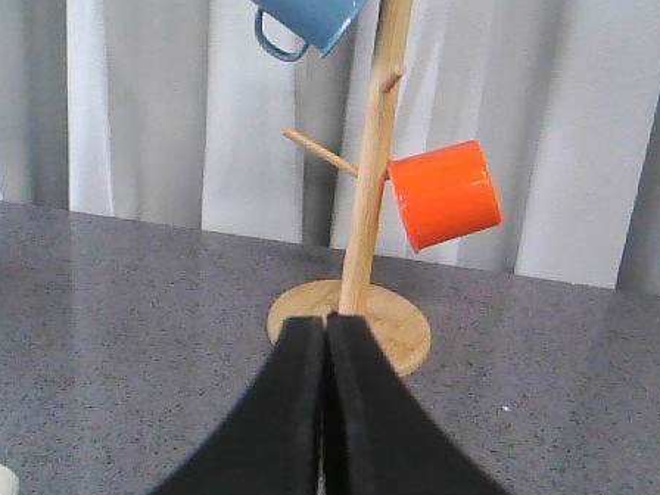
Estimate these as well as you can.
[INFO] lens-to-surface at (43,25) distance (metres): 0.680
[INFO] the surface at (271,399)–the surface at (142,436) distance (metres): 0.407
[INFO] viewer distance to the surface at (273,156) (metres): 0.691
[INFO] the surface at (220,3) distance from viewpoint (metres): 0.638
[INFO] distance from camera to the surface at (271,399) (metres): 0.087
